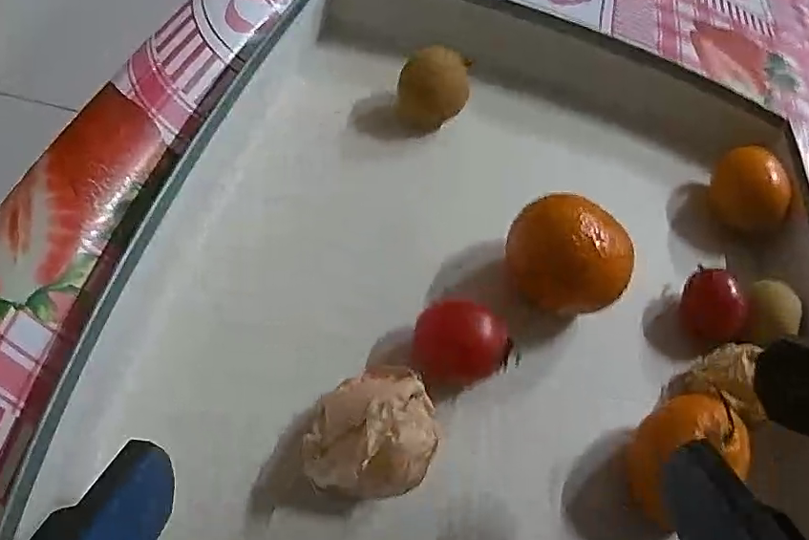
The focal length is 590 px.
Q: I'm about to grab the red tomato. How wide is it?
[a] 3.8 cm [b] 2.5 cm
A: [b]
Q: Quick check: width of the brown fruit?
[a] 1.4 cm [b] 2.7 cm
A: [b]
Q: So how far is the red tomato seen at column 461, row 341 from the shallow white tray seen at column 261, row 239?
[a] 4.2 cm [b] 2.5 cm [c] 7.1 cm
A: [c]
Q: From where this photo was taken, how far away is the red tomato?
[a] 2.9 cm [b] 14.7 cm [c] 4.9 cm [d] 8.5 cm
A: [b]
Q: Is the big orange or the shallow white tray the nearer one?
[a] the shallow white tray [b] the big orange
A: [b]
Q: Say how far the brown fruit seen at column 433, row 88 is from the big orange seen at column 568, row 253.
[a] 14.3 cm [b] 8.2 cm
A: [b]
